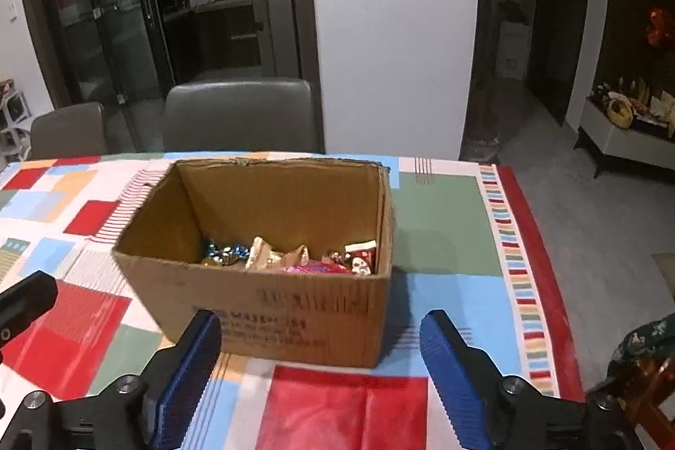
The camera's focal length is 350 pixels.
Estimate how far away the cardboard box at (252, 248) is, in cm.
35.9
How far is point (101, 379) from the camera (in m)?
0.321
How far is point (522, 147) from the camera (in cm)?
194.1
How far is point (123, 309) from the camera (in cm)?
39.7
